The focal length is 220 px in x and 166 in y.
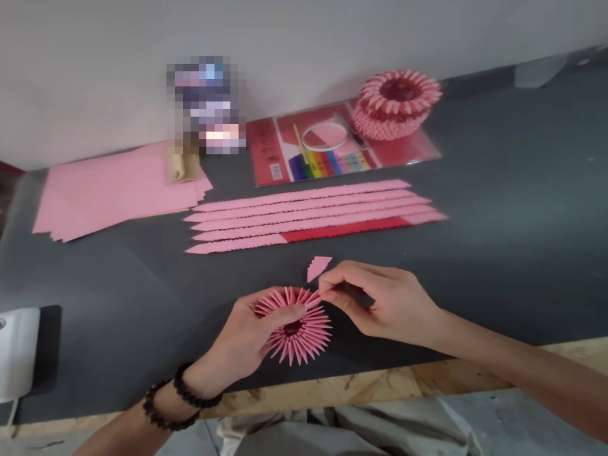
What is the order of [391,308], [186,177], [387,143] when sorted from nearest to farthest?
1. [391,308]
2. [186,177]
3. [387,143]

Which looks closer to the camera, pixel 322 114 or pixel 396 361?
pixel 396 361

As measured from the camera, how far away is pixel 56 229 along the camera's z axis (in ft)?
1.066

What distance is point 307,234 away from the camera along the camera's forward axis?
12.91 inches

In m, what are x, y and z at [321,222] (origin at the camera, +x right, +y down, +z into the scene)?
(0.025, -0.010, 0.337)

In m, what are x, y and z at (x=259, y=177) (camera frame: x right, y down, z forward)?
(-0.078, -0.116, 0.374)

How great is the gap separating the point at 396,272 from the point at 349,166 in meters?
0.259

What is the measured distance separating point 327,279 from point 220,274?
0.568 feet

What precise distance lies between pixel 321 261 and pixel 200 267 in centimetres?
18.3

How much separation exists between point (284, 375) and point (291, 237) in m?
0.232

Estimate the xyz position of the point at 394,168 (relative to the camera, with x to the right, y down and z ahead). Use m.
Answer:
(0.146, -0.129, 0.394)

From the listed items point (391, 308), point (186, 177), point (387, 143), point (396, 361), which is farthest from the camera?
point (387, 143)

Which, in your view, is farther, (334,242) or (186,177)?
(186,177)

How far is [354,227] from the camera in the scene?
33.4 centimetres

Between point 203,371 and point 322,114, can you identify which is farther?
point 322,114

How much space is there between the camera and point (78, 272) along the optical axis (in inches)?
11.86

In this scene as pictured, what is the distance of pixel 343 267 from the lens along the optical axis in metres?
0.212

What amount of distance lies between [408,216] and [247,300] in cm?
27.4

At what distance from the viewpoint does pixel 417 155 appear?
397mm

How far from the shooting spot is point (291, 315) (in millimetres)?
211

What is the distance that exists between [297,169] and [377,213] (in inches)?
6.45

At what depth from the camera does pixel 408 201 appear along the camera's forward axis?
357mm

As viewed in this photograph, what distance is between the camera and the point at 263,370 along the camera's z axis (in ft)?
0.818
